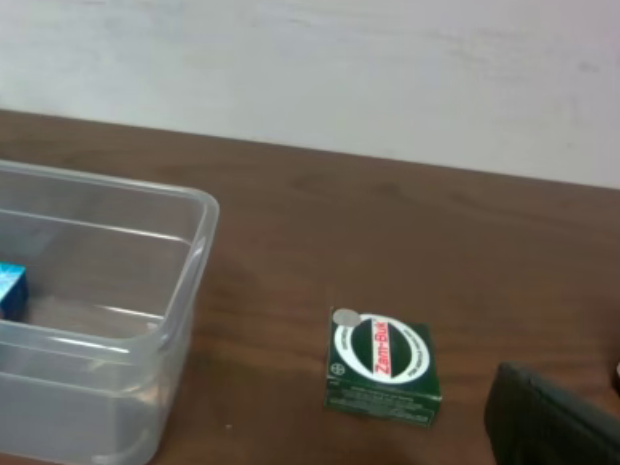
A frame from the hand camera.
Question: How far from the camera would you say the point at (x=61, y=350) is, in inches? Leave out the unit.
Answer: 7.5

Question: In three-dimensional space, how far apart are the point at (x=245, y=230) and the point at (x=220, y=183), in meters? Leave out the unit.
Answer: 0.084

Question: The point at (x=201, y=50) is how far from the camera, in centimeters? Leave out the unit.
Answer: 55.0

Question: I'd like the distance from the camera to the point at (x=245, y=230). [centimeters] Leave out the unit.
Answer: 45.1

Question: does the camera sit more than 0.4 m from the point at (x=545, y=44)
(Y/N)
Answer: Y.

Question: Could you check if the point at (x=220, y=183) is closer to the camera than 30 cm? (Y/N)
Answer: N.

